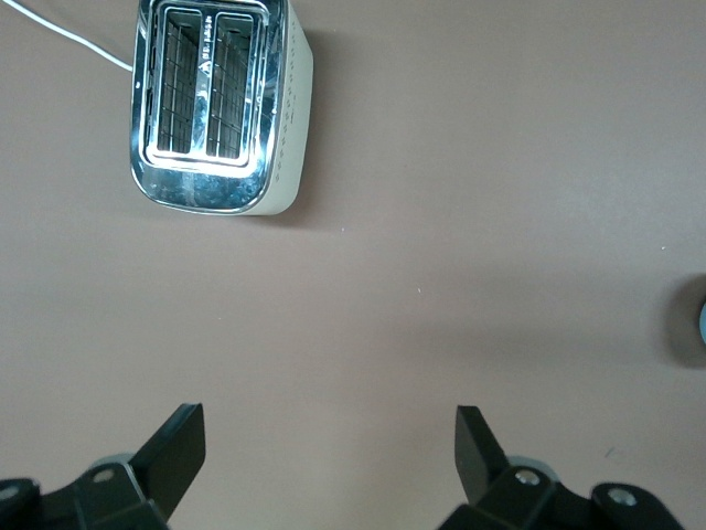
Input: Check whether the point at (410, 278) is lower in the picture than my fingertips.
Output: no
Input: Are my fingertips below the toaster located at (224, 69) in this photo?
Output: yes
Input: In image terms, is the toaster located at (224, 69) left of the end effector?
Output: yes
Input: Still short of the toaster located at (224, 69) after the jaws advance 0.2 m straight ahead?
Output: yes
